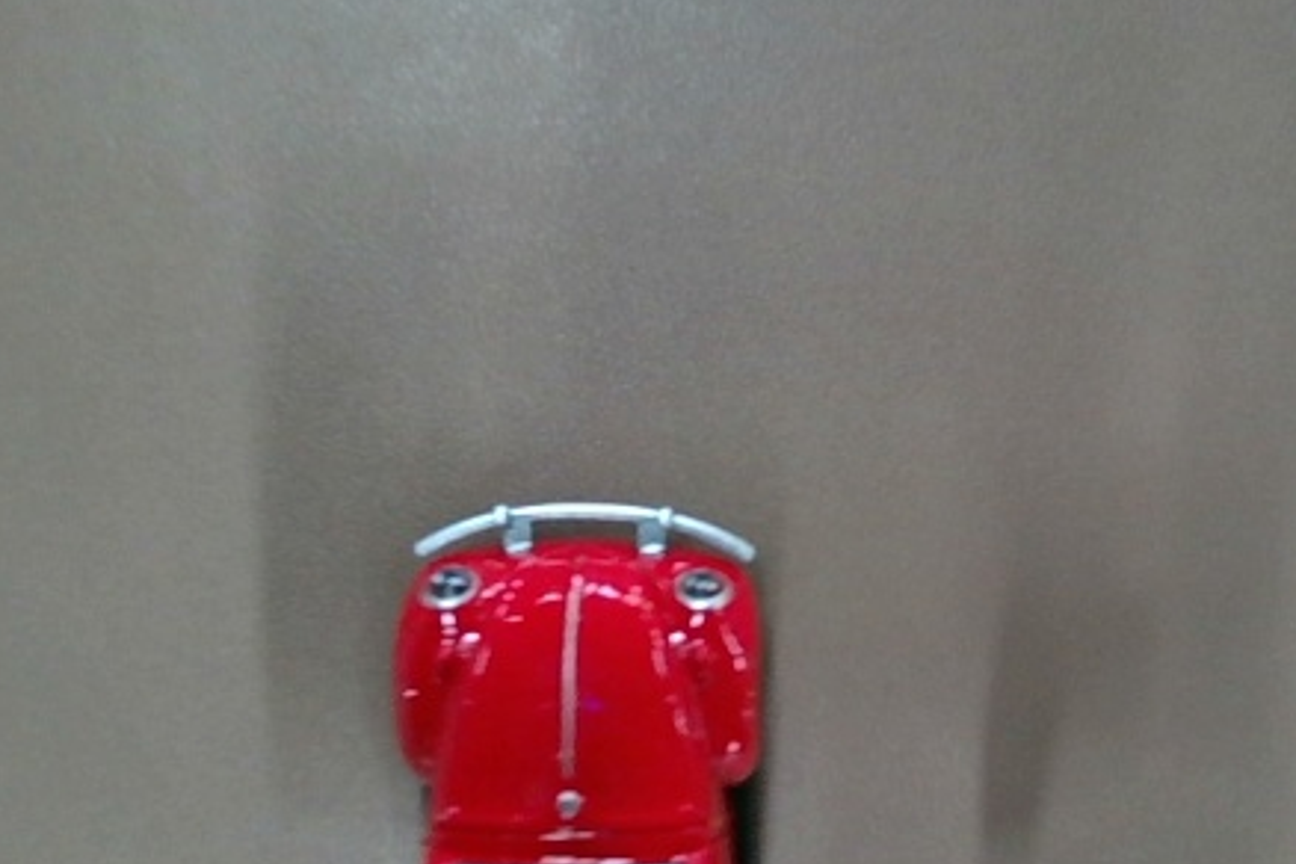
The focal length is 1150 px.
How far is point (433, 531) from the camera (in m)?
0.157
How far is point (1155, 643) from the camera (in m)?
0.165
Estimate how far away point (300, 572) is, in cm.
15.6
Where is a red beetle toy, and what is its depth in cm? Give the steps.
Position in the image: (578, 859)
Edges: (427, 859), (732, 859)
Apparent size = 732 − 427 = 305 px
Actual size ≈ 3.6 cm
Depth = focal length × actual size / apparent size = 1150 × 3.6 / 305 = 13.6 cm
